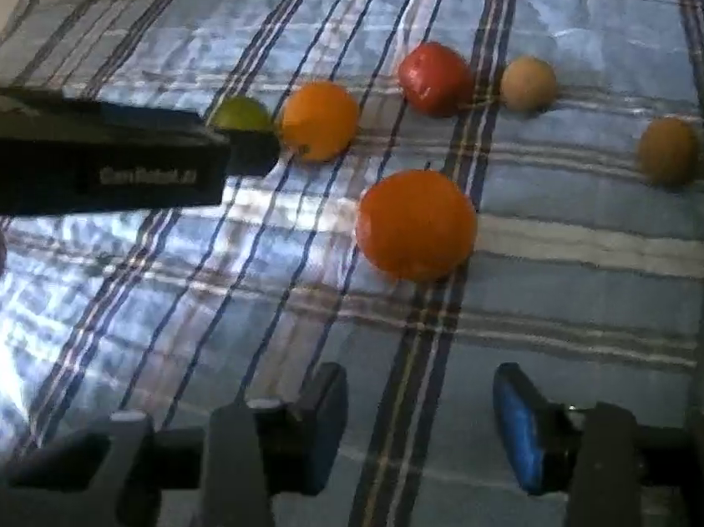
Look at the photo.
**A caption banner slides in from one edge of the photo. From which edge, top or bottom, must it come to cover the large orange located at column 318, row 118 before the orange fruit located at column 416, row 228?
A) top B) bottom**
A

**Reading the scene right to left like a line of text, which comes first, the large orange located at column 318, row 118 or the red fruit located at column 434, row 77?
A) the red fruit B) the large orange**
A

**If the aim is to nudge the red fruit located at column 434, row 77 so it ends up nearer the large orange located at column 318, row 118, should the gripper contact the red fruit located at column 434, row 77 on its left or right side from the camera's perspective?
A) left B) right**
B

